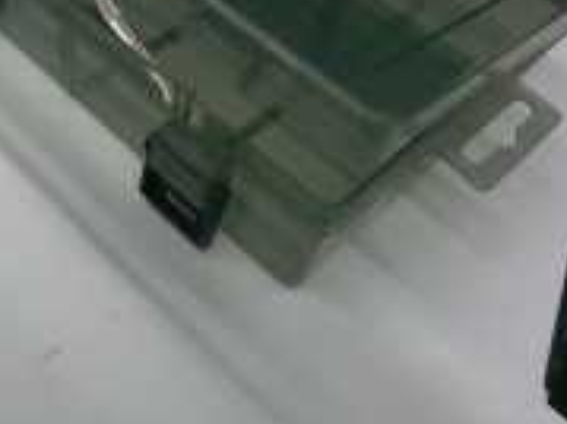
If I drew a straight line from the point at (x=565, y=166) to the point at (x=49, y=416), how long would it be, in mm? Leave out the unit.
183
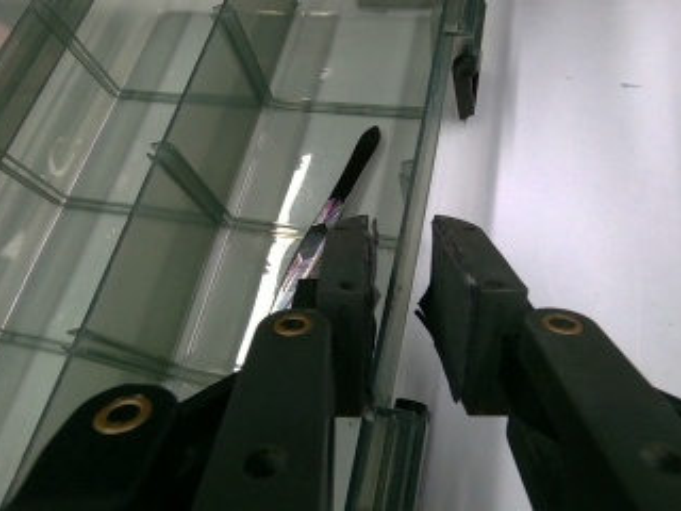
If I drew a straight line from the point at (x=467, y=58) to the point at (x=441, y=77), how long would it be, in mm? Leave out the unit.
30
